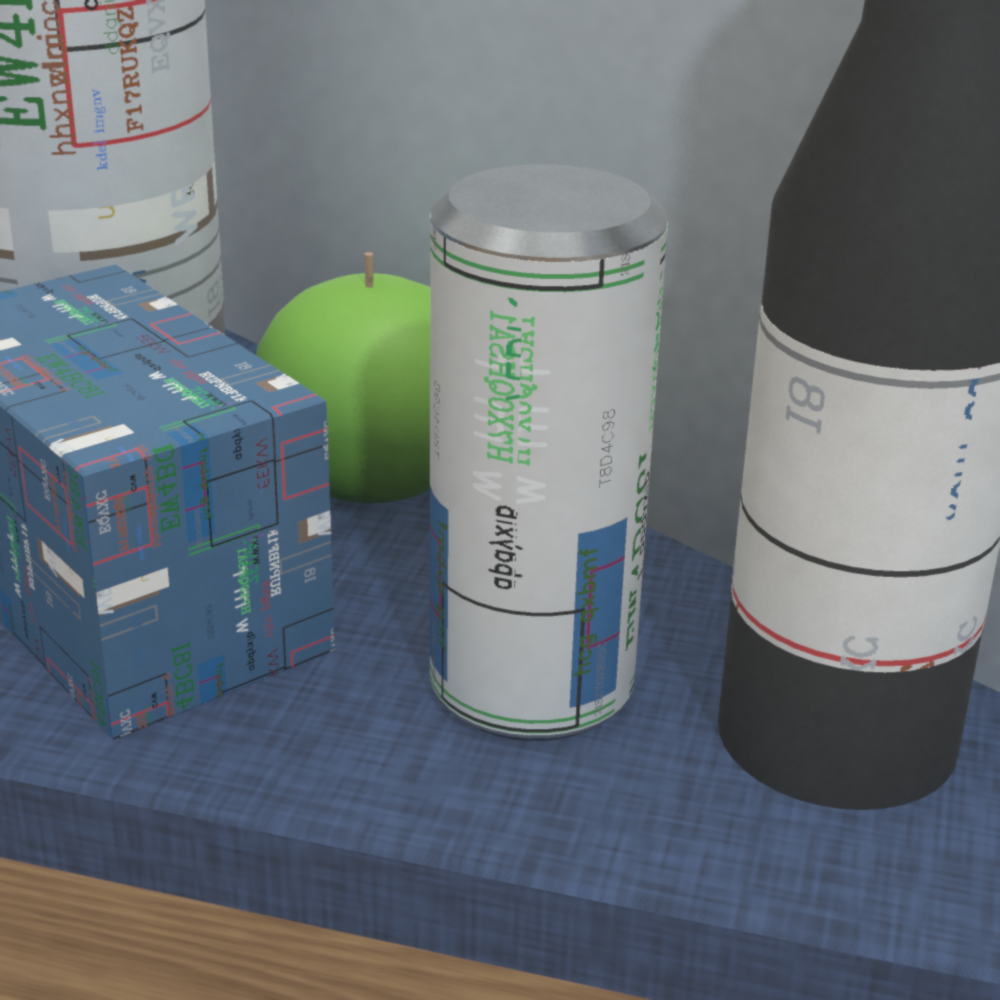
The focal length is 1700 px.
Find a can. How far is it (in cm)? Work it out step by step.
Pixel: (540, 443)
Opposite edges: (549, 164), (549, 740)
Apparent size = 740 - 164 = 576 px
Real size ≈ 13.9 cm
Distance from the camera = focal length × real size / apparent size = 1700 × 13.9 / 576 = 41.0 cm
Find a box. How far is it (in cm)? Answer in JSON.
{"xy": [155, 501], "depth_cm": 39.9}
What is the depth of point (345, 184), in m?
0.562
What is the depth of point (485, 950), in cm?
39.5
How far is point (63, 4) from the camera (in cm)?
46.8
